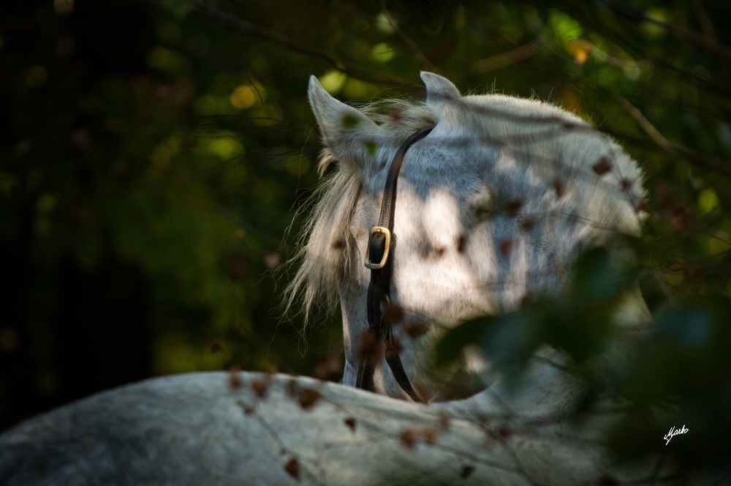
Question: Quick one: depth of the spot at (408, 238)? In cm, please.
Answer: Somewhere near 133.1 cm.

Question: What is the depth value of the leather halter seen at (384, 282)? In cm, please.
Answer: 135.5 cm.

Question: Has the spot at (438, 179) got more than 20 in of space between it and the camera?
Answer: Yes

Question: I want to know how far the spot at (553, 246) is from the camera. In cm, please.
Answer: About 116.4 cm from the camera.

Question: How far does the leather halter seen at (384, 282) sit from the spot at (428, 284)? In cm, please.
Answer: ~10.0 cm

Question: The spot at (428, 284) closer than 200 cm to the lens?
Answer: Yes

